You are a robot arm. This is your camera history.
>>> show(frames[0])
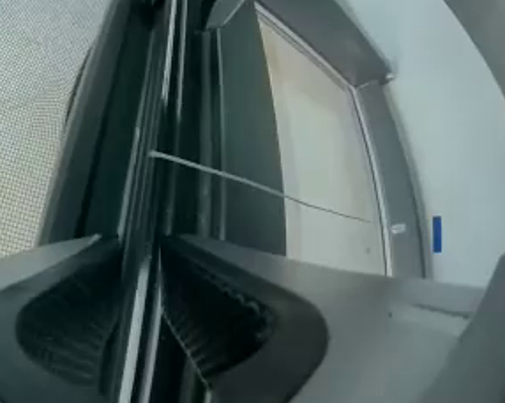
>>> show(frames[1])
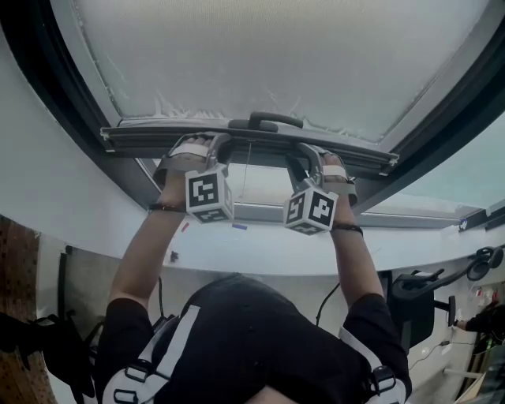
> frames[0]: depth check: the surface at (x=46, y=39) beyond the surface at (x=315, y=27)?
no
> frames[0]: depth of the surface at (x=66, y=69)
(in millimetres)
149 mm
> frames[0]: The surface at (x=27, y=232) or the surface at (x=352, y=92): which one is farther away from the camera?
the surface at (x=352, y=92)
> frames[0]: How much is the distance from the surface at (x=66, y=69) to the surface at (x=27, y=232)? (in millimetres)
126 mm
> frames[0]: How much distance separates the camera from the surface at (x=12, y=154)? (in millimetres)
119 mm
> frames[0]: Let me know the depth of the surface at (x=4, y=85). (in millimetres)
111 mm
